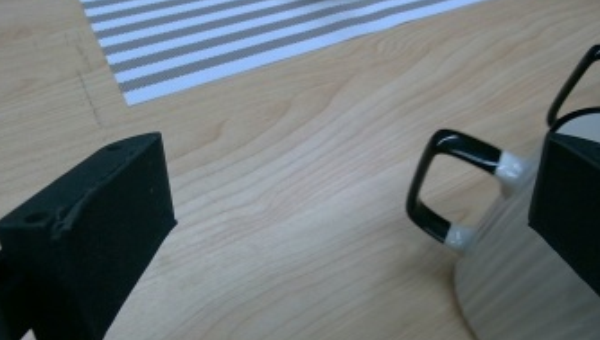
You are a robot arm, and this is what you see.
What's the camera's distance to pixel column 450, row 277 in cm? Answer in a sentence.
It's roughly 20.1 centimeters from the lens.
Report the point-to-point distance between pixel column 263, row 101 and pixel column 450, row 277. (in cm) Tell me briefly.
roughly 16.6 centimeters
Depth estimate for pixel column 263, row 101, please. (in cm) Answer in a sentence.
The depth is 27.5 centimeters.
Need the closer of pixel column 317, row 141 and pixel column 342, row 281 to the camera. Tell me briefly.
Should be pixel column 342, row 281.
Find the distance between pixel column 306, row 270 and the camera. (in cm) Tell me briefly.
Depth: 20.1 centimeters.
Order pixel column 309, row 83 and pixel column 376, row 238 by distance to the camera: which is closest? Answer in a sentence.
The nearer one is pixel column 376, row 238.
How much distance lies between pixel column 306, row 270 and pixel column 309, row 83, point to point in cm? Answer in a sentence.
It's about 14.6 centimeters.
